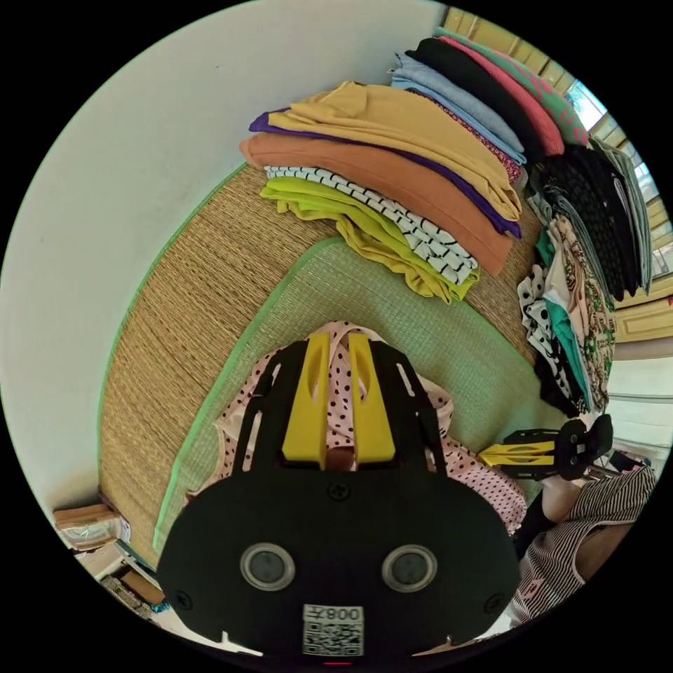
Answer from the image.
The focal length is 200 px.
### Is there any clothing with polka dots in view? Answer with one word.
Yes

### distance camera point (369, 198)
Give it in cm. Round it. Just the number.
21

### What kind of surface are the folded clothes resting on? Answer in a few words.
Woven mats

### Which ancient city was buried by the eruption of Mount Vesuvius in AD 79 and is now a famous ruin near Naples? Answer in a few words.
Pompeii

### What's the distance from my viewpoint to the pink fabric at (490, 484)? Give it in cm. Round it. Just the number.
25

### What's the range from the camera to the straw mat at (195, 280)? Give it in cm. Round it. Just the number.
26

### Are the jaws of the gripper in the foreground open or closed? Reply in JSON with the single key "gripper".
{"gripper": "open"}

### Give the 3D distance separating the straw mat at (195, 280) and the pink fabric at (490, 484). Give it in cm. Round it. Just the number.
64

